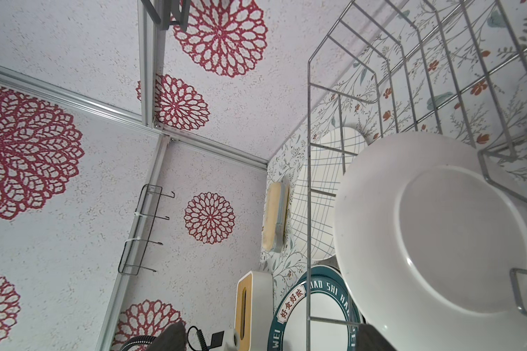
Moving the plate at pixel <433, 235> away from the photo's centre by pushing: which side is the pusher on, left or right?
left

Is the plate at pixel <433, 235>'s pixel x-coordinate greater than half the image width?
yes

